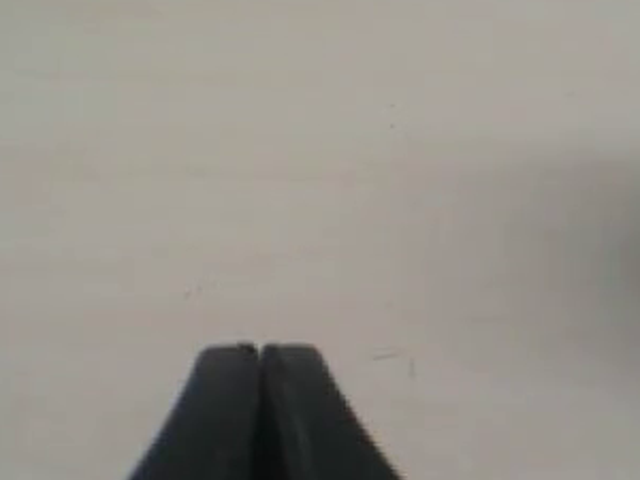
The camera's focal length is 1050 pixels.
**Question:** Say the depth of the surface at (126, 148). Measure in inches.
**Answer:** 17.5 in or so.

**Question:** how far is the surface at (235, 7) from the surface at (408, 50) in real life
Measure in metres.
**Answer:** ~0.096 m

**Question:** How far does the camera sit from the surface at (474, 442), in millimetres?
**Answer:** It's about 340 mm away.

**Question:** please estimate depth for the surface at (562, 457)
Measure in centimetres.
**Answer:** I'd say 33.8 cm.

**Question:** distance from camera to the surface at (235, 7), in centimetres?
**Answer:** Depth: 54.8 cm.

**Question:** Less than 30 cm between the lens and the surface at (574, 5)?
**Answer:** Nope.

